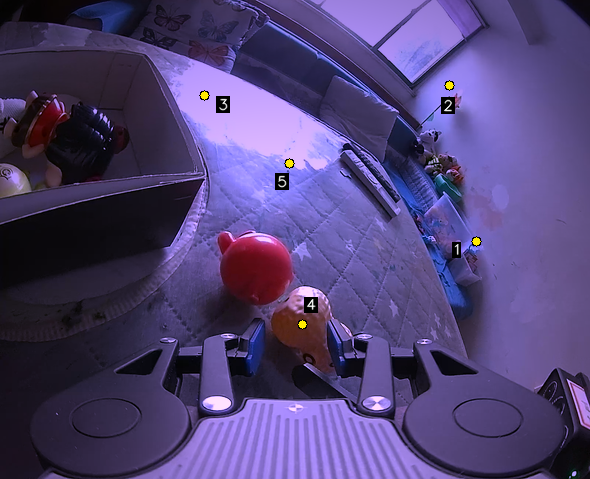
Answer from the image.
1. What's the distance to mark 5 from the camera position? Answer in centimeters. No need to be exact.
36
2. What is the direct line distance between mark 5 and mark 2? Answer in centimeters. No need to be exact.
277
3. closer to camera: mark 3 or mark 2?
mark 3
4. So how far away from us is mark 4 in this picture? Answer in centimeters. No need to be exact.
18
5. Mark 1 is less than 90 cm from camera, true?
No.
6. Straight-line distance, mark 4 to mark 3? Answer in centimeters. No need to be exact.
35
